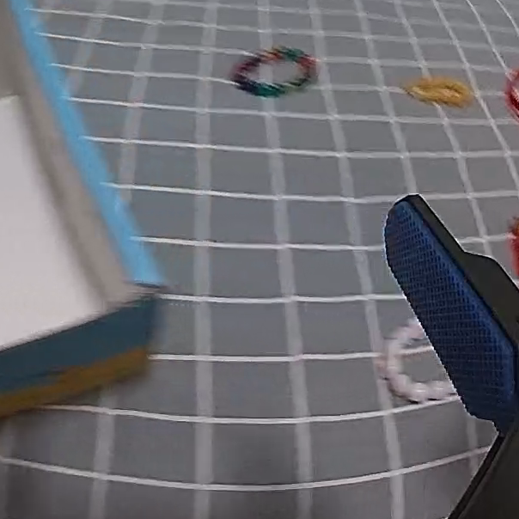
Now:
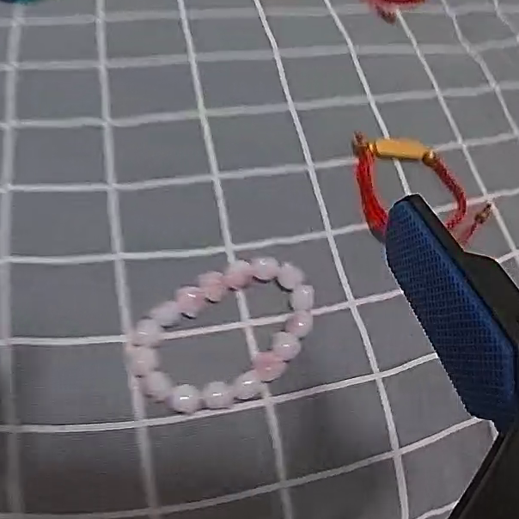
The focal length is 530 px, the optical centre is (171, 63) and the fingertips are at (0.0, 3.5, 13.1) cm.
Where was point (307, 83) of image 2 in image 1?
[480, 178]
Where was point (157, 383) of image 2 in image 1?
[400, 382]
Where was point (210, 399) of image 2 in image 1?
[435, 393]
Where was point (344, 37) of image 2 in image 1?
[501, 144]
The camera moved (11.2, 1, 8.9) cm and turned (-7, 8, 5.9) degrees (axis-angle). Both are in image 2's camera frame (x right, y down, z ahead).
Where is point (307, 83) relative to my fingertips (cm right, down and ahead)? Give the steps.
Match in image 1: (480, 178)
Lens distortion: too large to triangulate
Depth by eye: about 29.3 cm
Right of the camera: about 7.7 cm
Down from the camera: about 1.2 cm
From the fingertips = (right, down, depth) - fingertips = (7.7, 1.2, 29.3) - (0.0, 3.5, 13.1) = (7.7, -2.3, 16.2) cm
Would closing now pinch that exact spot? no
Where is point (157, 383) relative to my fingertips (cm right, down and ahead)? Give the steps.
Match in image 1: (400, 382)
Lens distortion: too large to triangulate
Depth by eye: about 17.4 cm
Right of the camera: about -0.5 cm
Down from the camera: about 12.1 cm
From the fingertips = (right, down, depth) - fingertips = (-0.5, 12.1, 17.4) - (0.0, 3.5, 13.1) = (-0.5, 8.6, 4.3) cm
Would closing now pinch that exact spot? no
